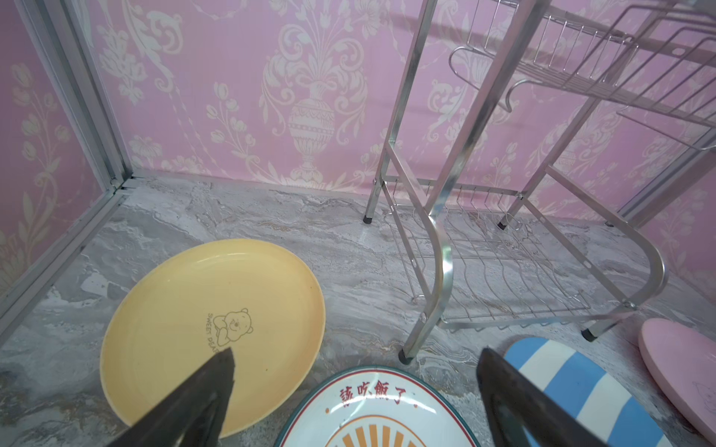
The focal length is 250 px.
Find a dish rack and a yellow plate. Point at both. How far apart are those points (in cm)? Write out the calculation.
Dish rack: pixel (437, 251), depth ≈ 23.3 cm
Yellow plate: pixel (213, 309), depth ≈ 28.4 cm
Difference across the image ≈ 24.7 cm
Depth difference = 28.4 - 23.3 = 5.1 cm
Distance = √(difference across the image² + depth difference²) = √(24.7² + 5.1²) = 25.2 cm
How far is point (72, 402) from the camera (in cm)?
20.9
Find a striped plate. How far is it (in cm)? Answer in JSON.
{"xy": [561, 386], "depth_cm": 31.5}
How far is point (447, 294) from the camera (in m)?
0.228
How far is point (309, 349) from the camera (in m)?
0.264
